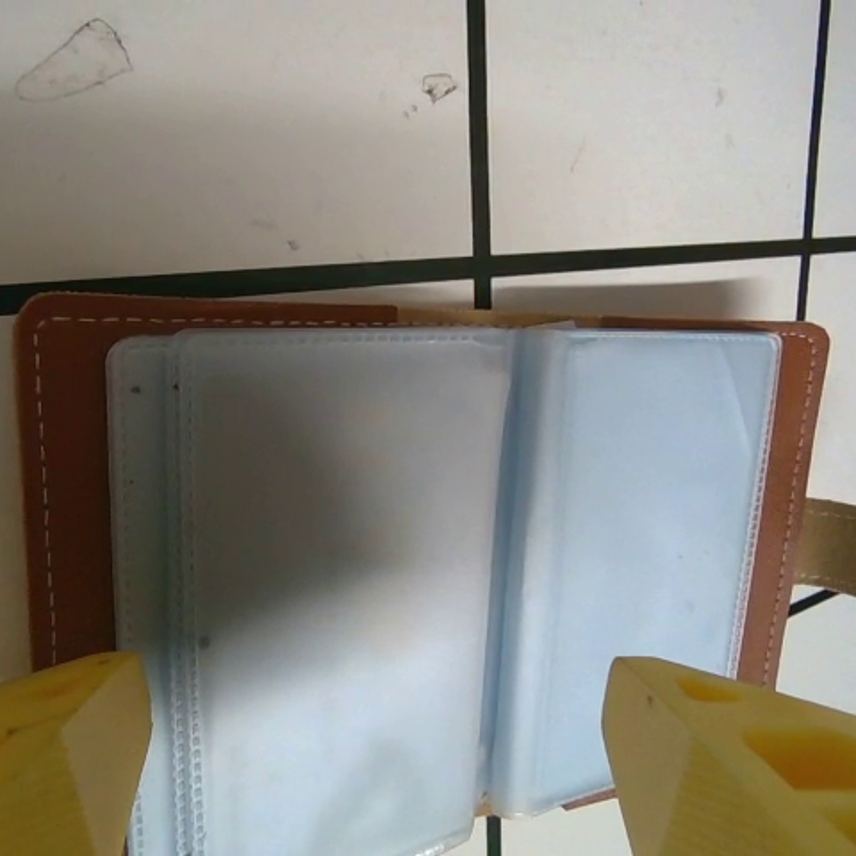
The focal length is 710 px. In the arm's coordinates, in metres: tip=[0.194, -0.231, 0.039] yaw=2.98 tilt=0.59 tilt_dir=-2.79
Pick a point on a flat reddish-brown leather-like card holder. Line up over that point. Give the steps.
Flat reddish-brown leather-like card holder: pixel (63, 482)
Where the gripper would land: (317, 635)
Gap right in the image ≈ -0.034 m
Gap up in the image ≈ 0.027 m
Image right, in the arm's axes = (cos(yaw), sin(yaw)) = (cos(2.98), sin(2.98)) = (-0.987, 0.161)
Image up, in the arm's axes = (-sin(yaw), cos(yaw)) = (-0.161, -0.987)
Move = gap right × image right + gap up × image up = -0.034 × (-0.987, 0.161) + 0.027 × (-0.161, -0.987) = (0.029, -0.032) m
Target = tip + move = (0.194, -0.231) + (0.029, -0.032) = (0.223, -0.263) m
Length of the move = √(0.029² + (-0.032)²) = 0.043 m
Lined up to begin with (within 0.02 m)? 0.043 ≥ 0.02, so no
